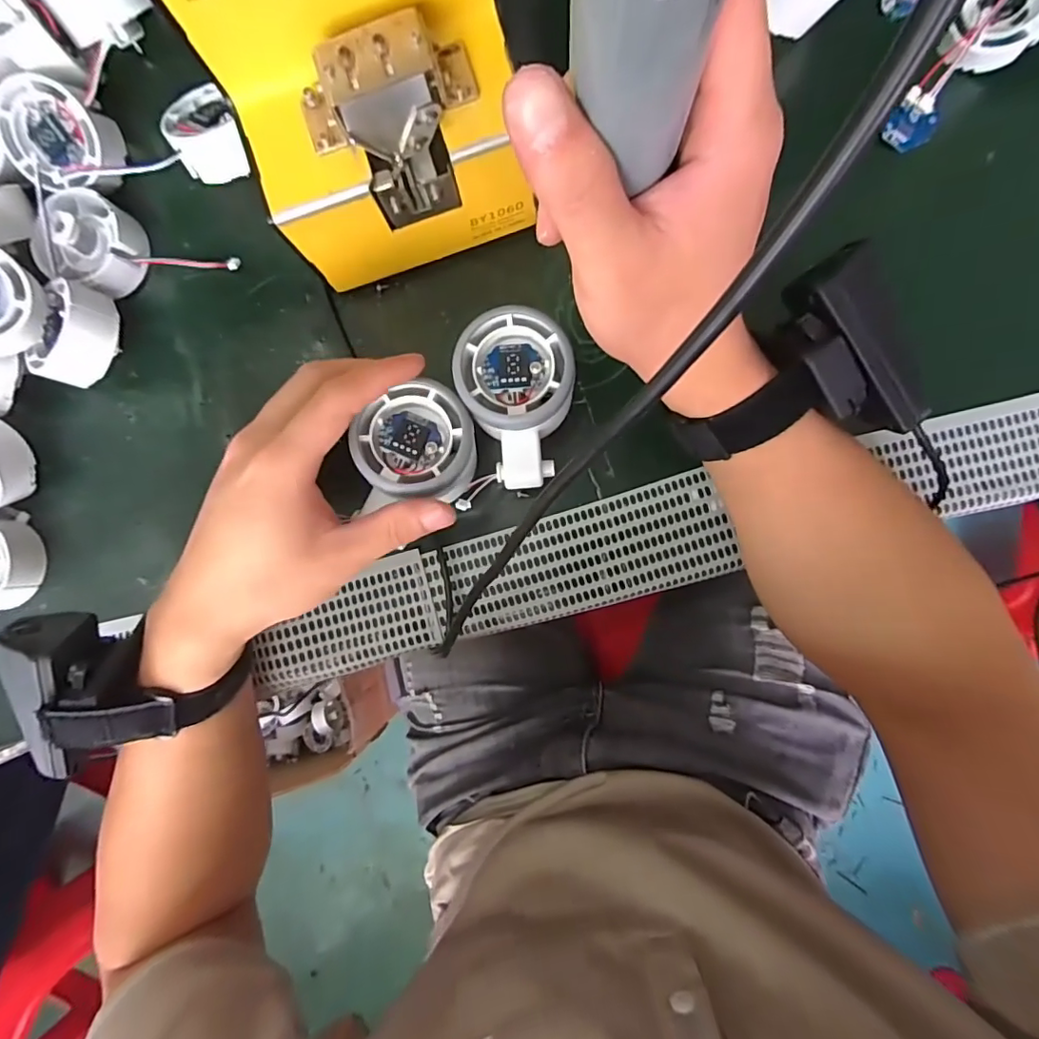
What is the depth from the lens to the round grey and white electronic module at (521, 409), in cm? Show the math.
Edges: (513, 305), (513, 490)
Real span parallel to the image plane ≈ 9.8 cm
Apparent span = 490 − 305 = 185 px
Focal length ≈ 530 px
Depth = focal length × real span / apparent span = 530 × 9.8 / 185 = 28.1 cm
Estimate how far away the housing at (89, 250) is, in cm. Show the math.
Edges: (33, 231), (147, 270)
Real span parallel to the image plane ≈ 6.9 cm
Apparent span = √((147 − 33)² + (270 − 231)²) = 120 px
Depth = focal length × real span / apparent span = 530 × 6.9 / 120 = 30.5 cm
